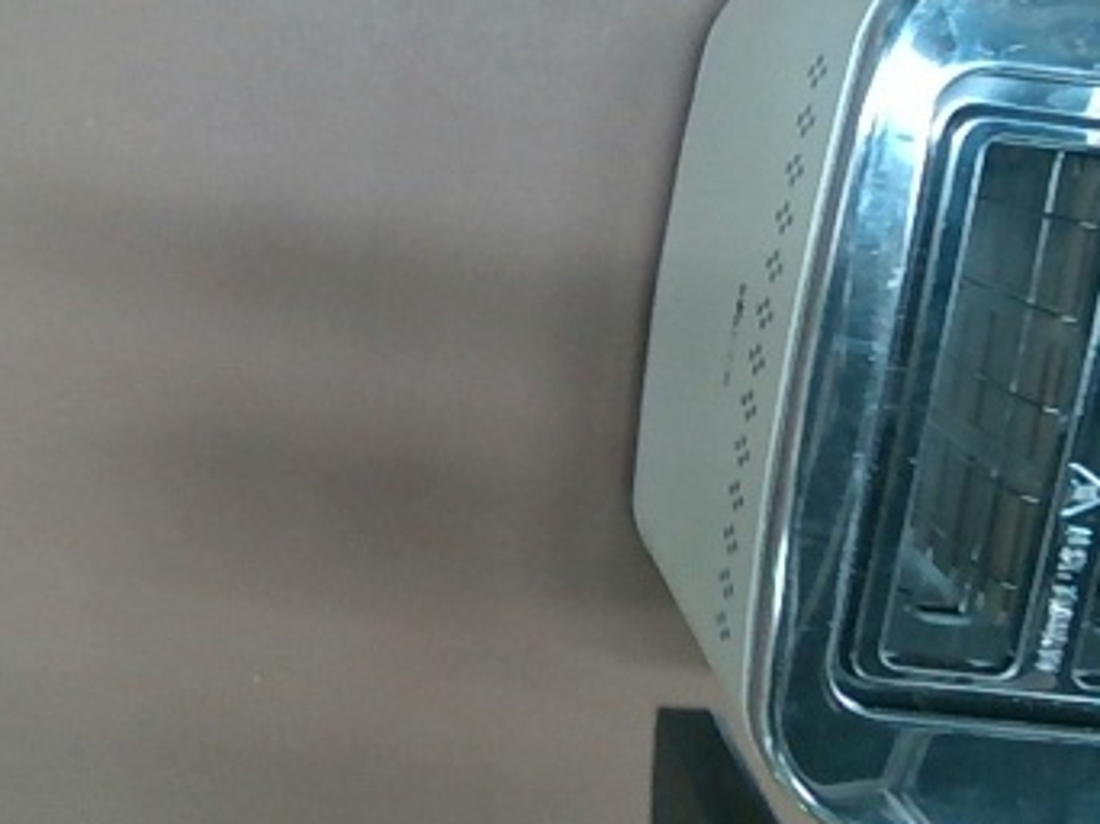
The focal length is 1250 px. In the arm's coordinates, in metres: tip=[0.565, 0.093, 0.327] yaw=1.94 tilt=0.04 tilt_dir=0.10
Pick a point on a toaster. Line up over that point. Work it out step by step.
Toaster: at (1021, 407)
Where the gripper would land: (354, 303)
Gap right in the picture ≈ 0.180 m
Gap up in the picture ≈ -0.002 m
Picture right, in the arm's axes = (cos(yaw), sin(yaw)) = (cos(1.94), sin(1.94)) = (-0.361, 0.933)
Picture up, in the arm's axes = (-sin(yaw), cos(yaw)) = (-0.933, -0.361)
Move = gap right × picture right + gap up × picture up = 0.180 × (-0.361, 0.933) + (-0.002) × (-0.933, -0.361) = (-0.063, 0.169) m
Target = tip + move = (0.565, 0.093) + (-0.063, 0.169) = (0.502, 0.262) m
Distance to move = √((-0.063)² + 0.169²) = 0.180 m
Lined up before the move (within 0.02 m)? 0.180 ≥ 0.02, so no
